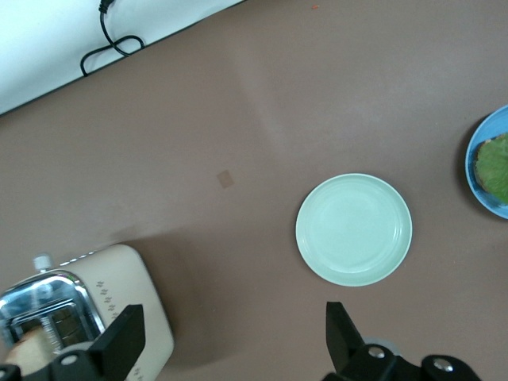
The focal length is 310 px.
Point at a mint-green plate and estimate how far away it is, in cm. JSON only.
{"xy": [353, 221], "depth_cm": 55.1}
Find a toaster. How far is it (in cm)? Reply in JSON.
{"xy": [73, 299], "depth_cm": 42.7}
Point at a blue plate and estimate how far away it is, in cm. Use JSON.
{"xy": [494, 126], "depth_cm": 51.7}
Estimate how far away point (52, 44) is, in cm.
51.9
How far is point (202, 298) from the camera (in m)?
0.600
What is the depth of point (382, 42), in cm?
53.1
